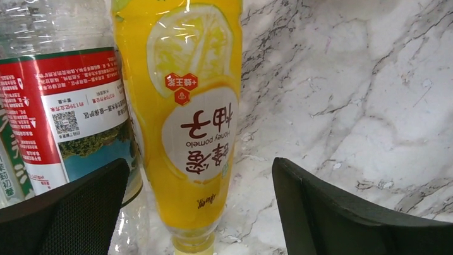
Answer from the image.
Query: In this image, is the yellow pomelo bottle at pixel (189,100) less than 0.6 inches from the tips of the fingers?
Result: no
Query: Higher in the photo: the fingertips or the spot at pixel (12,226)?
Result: the fingertips
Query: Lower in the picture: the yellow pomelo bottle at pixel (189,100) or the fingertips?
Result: the fingertips
